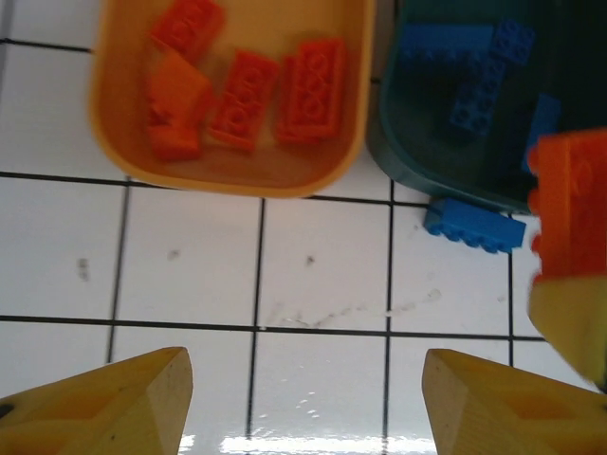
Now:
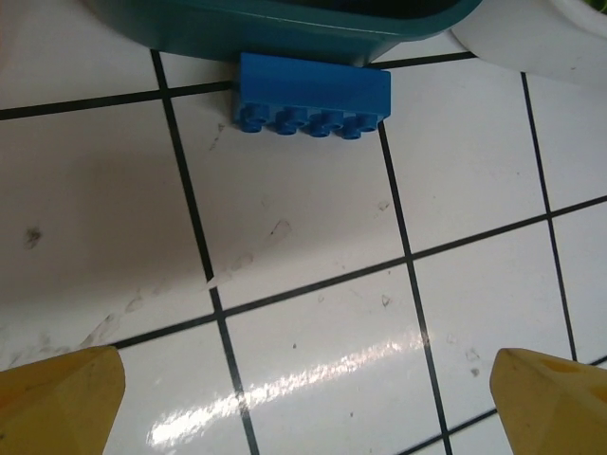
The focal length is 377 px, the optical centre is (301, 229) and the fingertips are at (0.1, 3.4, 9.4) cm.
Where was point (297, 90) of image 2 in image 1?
[471, 222]
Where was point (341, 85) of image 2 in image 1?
[496, 225]
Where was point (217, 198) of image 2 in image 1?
[404, 266]
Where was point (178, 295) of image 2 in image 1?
[369, 314]
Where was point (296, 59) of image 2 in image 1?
[474, 206]
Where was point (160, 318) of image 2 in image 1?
[357, 324]
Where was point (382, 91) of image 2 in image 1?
[519, 232]
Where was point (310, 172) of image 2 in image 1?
[461, 265]
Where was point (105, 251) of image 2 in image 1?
[340, 278]
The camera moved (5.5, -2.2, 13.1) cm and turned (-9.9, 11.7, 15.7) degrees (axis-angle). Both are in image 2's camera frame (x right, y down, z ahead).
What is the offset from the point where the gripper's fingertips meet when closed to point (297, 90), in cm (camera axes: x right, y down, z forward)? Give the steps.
In image 1: (471, 222)
Lens distortion: small
Without the rotation = (471, 222) rotated by (9.9, -11.7, -15.7) degrees = (373, 125)
Disparity in x = 373 - 297 = 76 px
Pixels from centre = 373 - 301 = 72 px
Depth = (focal length · move right - pixels from centre · move ahead) / disparity = (377 · 5.5 - 72 · 13.1) / 76 = (2073.5 - 943.2) / 76 = 1130.3 / 76 = 14.9 cm
Right of the camera = (x - centre x) · depth / focal length = (297 - 301) · 14.9 / 377 = -0.2 cm
Down from the camera = (y - centre y) · depth / focal length = (90 - 229) · 14.9 / 377 = -5.5 cm
Offset = (right, down, depth) - fingertips = (-0.2, -5.5, 14.9) - (0.1, 3.4, 9.4) = (-0.3, -8.9, 5.5) cm
Between the fingers? no
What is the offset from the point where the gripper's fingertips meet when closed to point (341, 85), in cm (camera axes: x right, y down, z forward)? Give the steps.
In image 1: (496, 225)
Lens distortion: small
Without the rotation = (496, 225) rotated by (9.9, -11.7, -15.7) degrees = (395, 122)
Disparity in x = 395 - 341 = 54 px
Pixels from centre = 395 - 301 = 94 px
Depth = (focal length · move right - pixels from centre · move ahead) / disparity = (377 · 5.5 - 94 · 13.1) / 54 = (2073.5 - 1231.4) / 54 = 842.1 / 54 = 15.6 cm
Right of the camera = (x - centre x) · depth / focal length = (341 - 301) · 15.6 / 377 = 1.7 cm
Down from the camera = (y - centre y) · depth / focal length = (85 - 229) · 15.6 / 377 = -6.0 cm
Offset = (right, down, depth) - fingertips = (1.7, -6.0, 15.6) - (0.1, 3.4, 9.4) = (1.6, -9.4, 6.2) cm
Between the fingers? no
